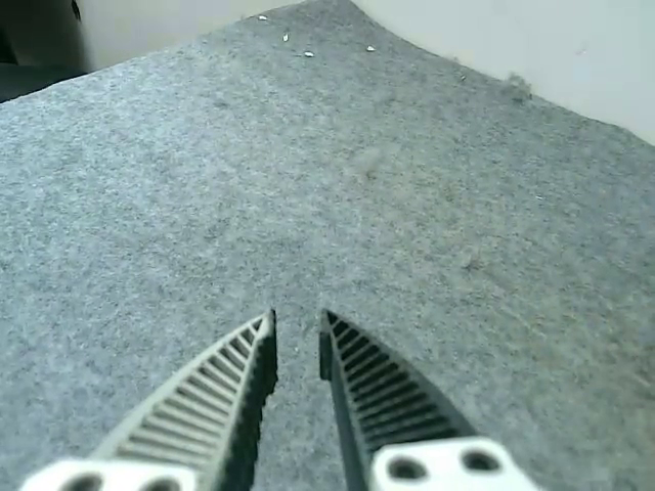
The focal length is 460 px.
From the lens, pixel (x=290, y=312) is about 0.24 m away.
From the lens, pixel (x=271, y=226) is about 0.27 m away.
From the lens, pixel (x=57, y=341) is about 0.21 m away.
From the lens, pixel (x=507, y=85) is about 0.39 m away.
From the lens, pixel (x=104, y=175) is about 0.28 m away.
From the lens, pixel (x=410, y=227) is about 0.28 m away.
